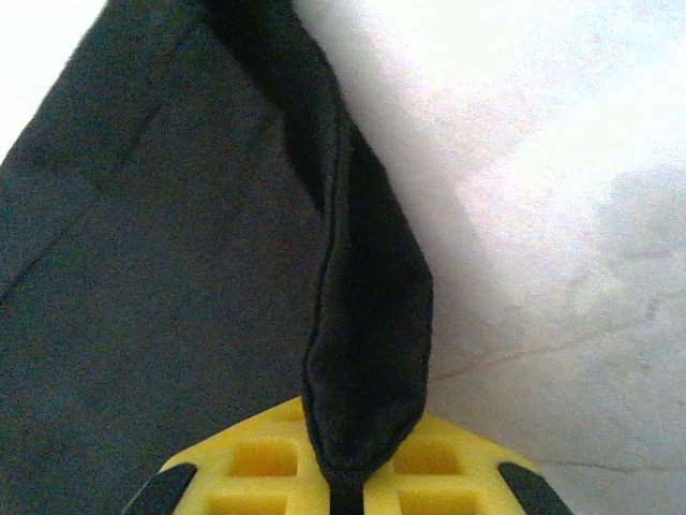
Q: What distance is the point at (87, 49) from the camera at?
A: The point at (87, 49) sits about 15.6 centimetres away.
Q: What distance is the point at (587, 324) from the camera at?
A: The point at (587, 324) sits about 8.1 centimetres away.
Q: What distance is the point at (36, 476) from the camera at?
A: The point at (36, 476) sits about 19.9 centimetres away.
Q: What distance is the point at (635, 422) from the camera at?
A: The point at (635, 422) sits about 7.7 centimetres away.
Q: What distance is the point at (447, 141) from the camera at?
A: The point at (447, 141) sits about 9.5 centimetres away.
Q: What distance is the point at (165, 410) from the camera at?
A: The point at (165, 410) sits about 15.2 centimetres away.
